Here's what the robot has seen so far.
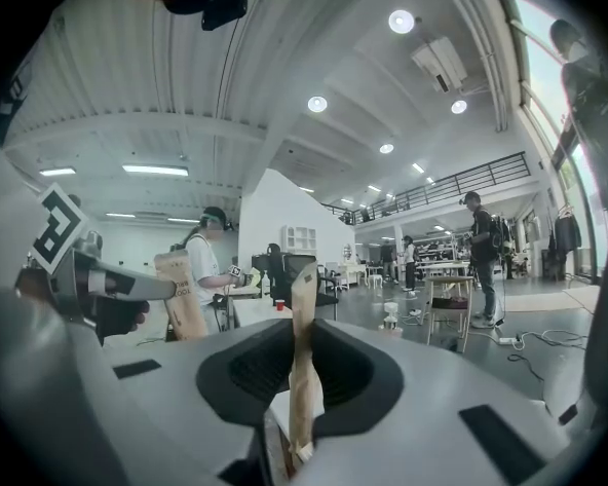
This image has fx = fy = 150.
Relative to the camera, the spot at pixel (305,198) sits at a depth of 4.47 m.
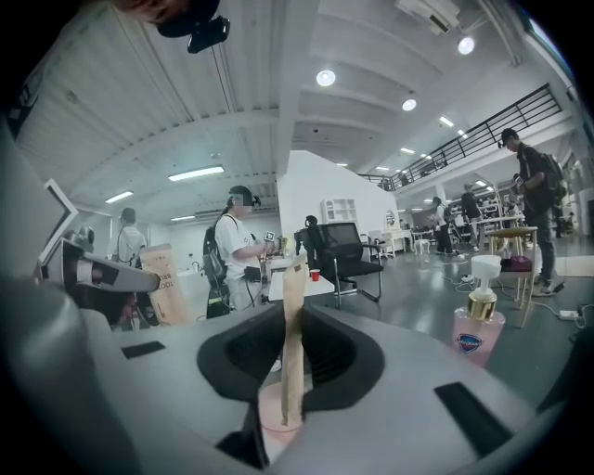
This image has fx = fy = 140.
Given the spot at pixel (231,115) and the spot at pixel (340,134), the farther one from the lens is the spot at pixel (340,134).
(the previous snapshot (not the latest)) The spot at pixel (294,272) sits 1.98 m from the camera.
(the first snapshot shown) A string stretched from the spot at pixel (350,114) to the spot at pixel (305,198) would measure 3.38 m.
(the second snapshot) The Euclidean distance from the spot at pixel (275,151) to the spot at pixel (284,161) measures 0.31 m.
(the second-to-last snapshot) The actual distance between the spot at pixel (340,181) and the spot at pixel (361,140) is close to 2.44 m.
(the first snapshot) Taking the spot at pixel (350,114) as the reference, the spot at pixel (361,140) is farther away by 1.11 m.
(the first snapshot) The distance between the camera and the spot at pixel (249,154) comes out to 2.24 m.
